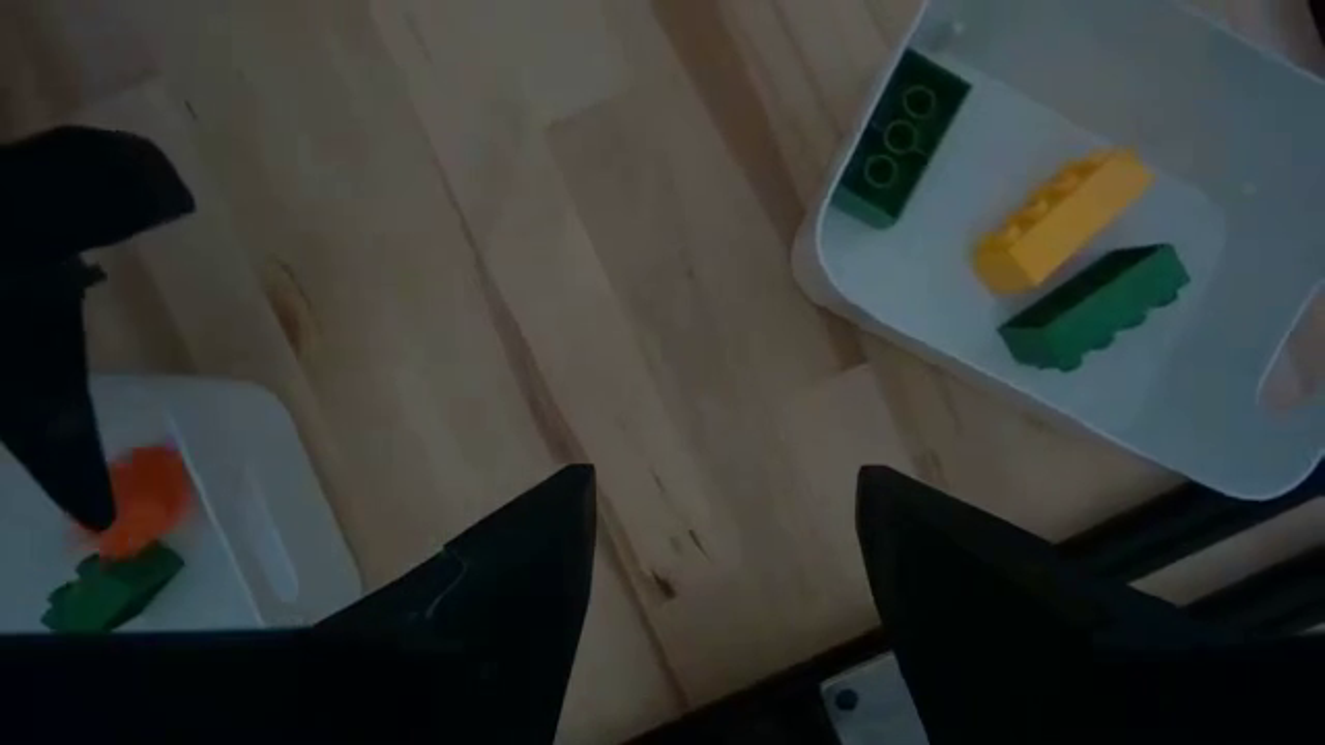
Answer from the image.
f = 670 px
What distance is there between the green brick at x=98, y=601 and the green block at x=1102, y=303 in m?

0.416m

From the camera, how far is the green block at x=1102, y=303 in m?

0.266m

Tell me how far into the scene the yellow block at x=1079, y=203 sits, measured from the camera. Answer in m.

0.263m

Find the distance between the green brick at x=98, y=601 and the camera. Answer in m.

0.263m

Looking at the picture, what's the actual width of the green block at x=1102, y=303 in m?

0.029m

